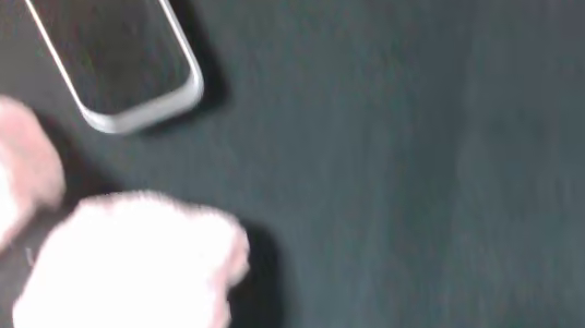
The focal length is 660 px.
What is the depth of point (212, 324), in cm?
30.2
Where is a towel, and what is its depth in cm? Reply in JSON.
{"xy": [132, 298], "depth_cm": 28.5}
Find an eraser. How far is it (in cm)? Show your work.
Position in the image: (109, 47)
Edge pixels: (55, 61), (170, 6)
Span in pixels = √((170 − 55)² + (61 − 6)²) = 127 px
Actual span ≈ 6.3 cm
Depth = focal length × actual span ÷ span in pixels = 660 × 6.3 ÷ 127 = 32.7 cm
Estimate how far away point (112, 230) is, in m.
0.300
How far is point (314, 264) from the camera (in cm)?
36.5
